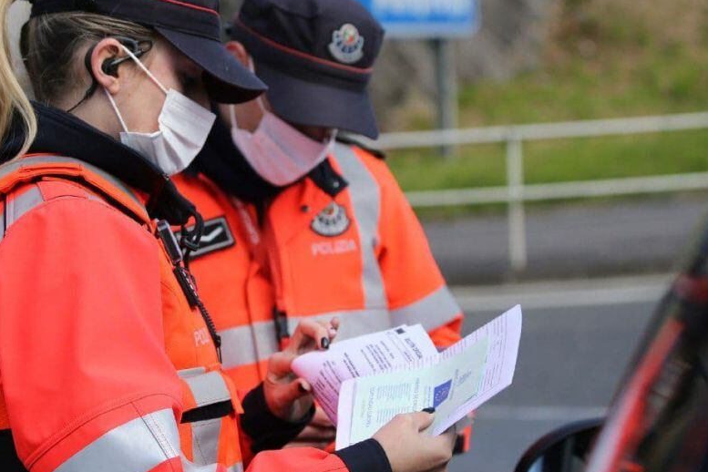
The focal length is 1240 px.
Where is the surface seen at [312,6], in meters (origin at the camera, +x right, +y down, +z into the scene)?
(-0.10, -0.52, 2.83)

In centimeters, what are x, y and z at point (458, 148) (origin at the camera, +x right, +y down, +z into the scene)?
(137, -114, 1638)

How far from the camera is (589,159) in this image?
51.5 ft

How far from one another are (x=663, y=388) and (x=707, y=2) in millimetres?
23946

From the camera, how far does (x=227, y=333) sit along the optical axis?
8.54ft

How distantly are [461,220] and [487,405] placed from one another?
291 inches

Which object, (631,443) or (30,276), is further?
(30,276)

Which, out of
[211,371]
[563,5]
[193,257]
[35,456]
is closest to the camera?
[35,456]

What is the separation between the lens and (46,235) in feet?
5.78

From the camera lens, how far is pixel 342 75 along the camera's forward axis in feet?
9.47

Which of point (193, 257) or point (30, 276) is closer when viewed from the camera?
point (30, 276)

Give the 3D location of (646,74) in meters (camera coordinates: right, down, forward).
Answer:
(4.91, -2.72, 21.10)

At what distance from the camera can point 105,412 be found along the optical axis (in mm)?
1687

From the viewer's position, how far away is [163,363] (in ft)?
5.80

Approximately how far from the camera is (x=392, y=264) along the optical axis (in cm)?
280

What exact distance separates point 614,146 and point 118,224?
15.0 metres

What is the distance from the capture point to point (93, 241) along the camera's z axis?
176 centimetres

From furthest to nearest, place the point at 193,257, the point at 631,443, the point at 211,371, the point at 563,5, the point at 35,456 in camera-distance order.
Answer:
the point at 563,5, the point at 193,257, the point at 211,371, the point at 35,456, the point at 631,443

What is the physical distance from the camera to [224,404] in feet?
6.60

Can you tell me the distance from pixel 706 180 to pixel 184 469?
1191 cm

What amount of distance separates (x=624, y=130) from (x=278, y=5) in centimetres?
939

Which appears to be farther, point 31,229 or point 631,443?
point 31,229

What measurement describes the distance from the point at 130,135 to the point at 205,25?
23 centimetres
